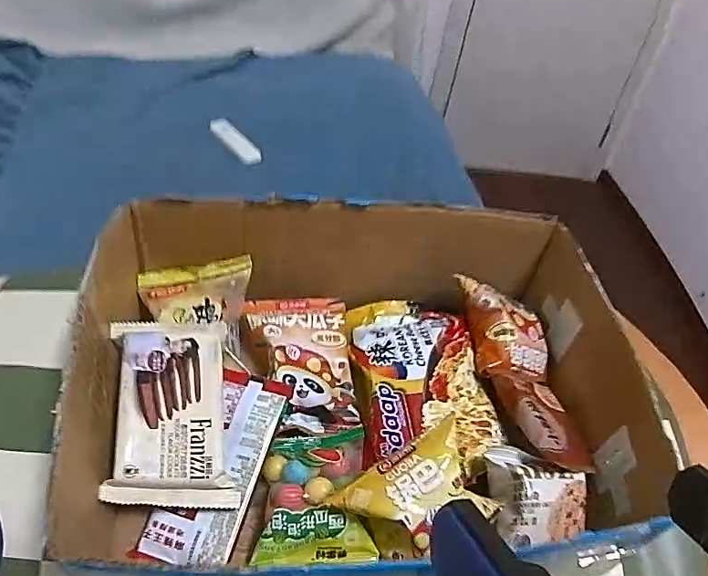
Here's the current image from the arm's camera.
> Does the photo show an open cardboard box?
yes
> Can you see a noodle bag?
yes
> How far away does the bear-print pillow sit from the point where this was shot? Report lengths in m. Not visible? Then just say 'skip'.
skip
> How much is the distance from the blue sheet near (210, 109) to point (690, 397)? Report lengths in m. Not visible? Then just say 'skip'.
1.178 metres
> Where in the image can you see the white Franzzi biscuit pack? Not visible? Then just say 'skip'.
(169, 424)
> does point (530, 189) sit further than 3 metres away from the lens
no
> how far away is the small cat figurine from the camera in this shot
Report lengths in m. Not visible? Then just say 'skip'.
skip
